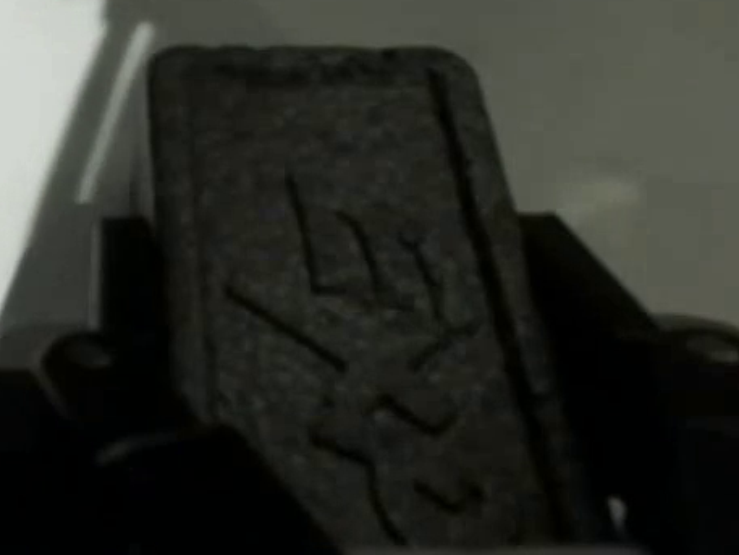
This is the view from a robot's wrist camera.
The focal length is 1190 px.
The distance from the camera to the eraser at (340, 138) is 162 millimetres.
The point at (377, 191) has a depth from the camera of 159 millimetres.
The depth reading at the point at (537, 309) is 156 millimetres.
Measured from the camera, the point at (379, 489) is 136 millimetres away.
